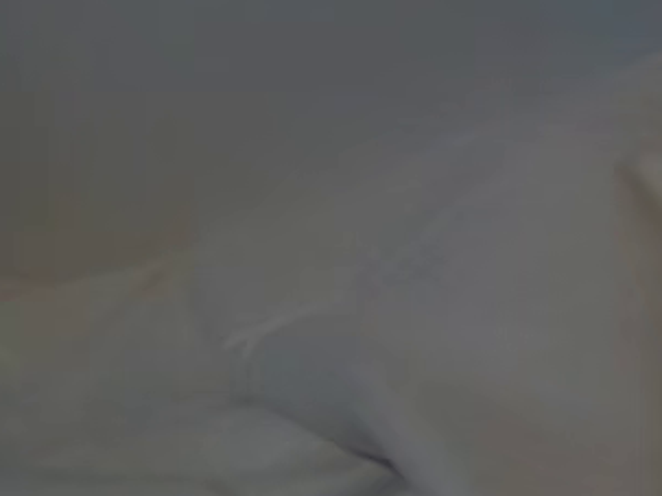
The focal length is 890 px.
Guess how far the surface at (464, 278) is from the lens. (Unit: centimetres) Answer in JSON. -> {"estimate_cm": 9.9}
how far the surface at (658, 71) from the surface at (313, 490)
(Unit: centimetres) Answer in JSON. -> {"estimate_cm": 7.9}
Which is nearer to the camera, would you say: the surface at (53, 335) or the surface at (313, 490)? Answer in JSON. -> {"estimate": "surface at (313, 490)"}
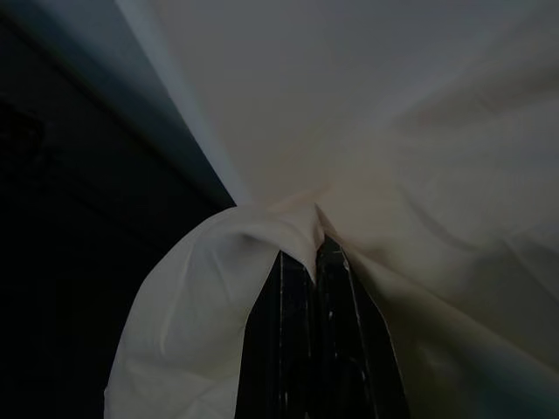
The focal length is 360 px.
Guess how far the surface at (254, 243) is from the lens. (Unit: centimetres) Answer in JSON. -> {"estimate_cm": 9.7}
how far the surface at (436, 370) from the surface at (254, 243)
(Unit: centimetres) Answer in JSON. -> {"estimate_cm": 5.3}
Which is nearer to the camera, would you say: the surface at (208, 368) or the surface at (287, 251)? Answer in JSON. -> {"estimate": "surface at (287, 251)"}
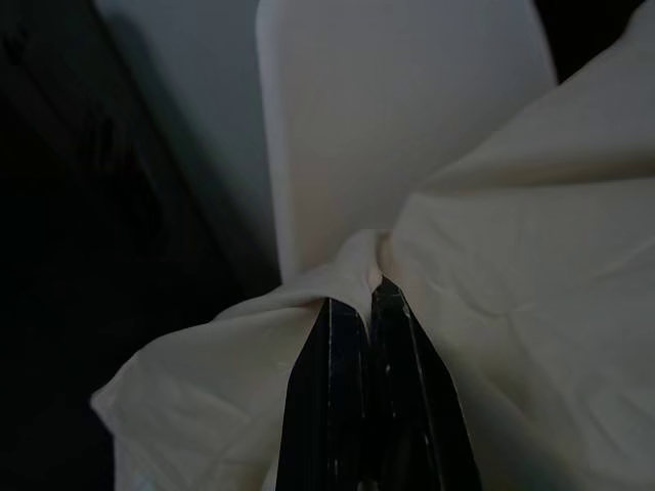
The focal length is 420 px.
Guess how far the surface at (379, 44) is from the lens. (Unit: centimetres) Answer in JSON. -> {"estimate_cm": 38.7}
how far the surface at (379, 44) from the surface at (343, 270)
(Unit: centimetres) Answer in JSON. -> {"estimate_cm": 34.1}
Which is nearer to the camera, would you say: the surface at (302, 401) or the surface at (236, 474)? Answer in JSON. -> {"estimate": "surface at (302, 401)"}
